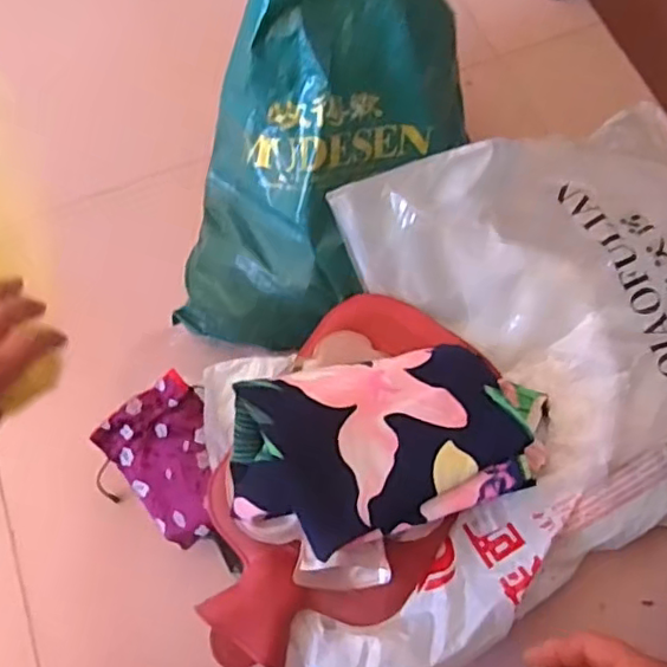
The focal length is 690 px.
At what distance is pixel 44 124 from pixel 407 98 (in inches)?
40.11

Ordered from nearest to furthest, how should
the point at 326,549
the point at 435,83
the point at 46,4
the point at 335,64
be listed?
1. the point at 326,549
2. the point at 335,64
3. the point at 435,83
4. the point at 46,4

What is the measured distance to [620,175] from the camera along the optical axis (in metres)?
0.556

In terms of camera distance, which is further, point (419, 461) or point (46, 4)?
point (46, 4)

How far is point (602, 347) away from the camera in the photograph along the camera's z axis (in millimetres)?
522

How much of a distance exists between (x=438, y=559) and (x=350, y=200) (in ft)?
0.898

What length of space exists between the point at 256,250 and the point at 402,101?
162mm

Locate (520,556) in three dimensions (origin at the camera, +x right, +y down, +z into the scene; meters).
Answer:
(0.135, 0.161, 0.499)

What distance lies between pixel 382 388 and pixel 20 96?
1086 mm

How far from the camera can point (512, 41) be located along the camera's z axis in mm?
756

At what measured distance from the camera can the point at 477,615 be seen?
0.485 m

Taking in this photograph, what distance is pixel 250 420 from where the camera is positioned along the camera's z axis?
470mm

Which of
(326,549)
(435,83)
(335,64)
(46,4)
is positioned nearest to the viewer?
(326,549)

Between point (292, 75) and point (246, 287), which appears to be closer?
point (292, 75)

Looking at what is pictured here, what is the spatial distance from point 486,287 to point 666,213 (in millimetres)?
152

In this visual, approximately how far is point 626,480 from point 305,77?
37.9 centimetres

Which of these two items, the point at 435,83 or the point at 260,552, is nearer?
the point at 260,552

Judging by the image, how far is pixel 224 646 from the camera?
0.480 metres

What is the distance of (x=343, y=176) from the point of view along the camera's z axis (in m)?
0.524

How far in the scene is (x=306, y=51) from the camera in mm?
477

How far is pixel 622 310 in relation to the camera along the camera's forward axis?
0.515 meters

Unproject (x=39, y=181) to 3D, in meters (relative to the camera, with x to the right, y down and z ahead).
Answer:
(-0.570, -0.295, 1.342)

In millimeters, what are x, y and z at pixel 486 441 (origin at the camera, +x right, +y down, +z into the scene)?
(107, 75, 481)
